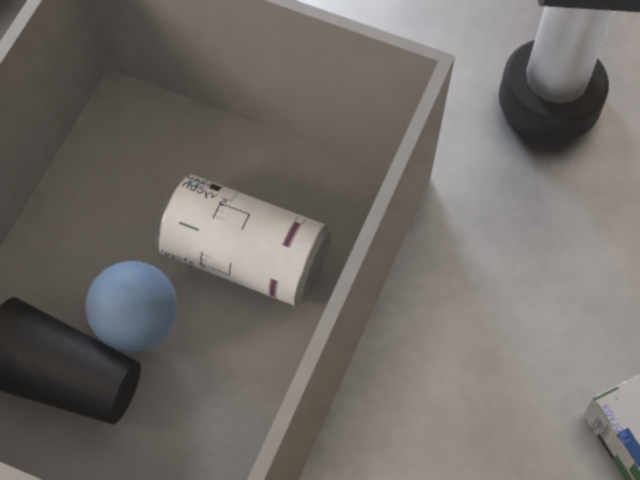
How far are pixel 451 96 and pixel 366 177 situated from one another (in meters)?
0.112

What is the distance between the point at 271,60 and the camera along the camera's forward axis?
1.019 metres

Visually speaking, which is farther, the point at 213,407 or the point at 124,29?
the point at 124,29

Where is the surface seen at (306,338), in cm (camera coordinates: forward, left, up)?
(101.4, 1.0, -7.6)

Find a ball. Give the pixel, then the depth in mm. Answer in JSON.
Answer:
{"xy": [131, 306], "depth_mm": 935}

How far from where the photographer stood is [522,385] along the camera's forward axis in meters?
1.004

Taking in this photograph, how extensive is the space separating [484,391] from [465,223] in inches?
5.74

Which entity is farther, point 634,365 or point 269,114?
point 269,114

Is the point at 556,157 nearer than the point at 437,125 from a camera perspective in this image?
No

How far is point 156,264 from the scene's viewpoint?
104.1cm

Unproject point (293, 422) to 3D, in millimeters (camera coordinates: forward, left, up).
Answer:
(821, 16, -113)

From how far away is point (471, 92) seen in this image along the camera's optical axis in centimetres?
113.1

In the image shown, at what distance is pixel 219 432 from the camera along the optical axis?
0.976 meters

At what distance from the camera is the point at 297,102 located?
1.055 m

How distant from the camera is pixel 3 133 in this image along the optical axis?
972mm

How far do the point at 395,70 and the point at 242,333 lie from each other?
23.2 centimetres

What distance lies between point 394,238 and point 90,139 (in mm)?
279

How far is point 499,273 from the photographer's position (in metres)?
1.049
